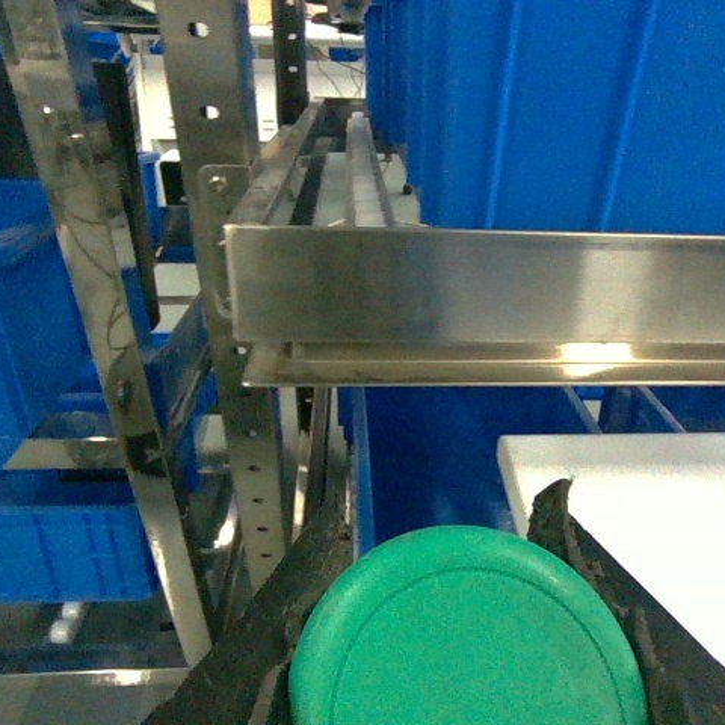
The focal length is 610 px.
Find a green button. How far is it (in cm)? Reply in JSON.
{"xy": [467, 636], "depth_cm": 6.7}
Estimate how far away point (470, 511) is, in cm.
97.3
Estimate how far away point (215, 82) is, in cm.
41.2
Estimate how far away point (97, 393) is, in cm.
57.9
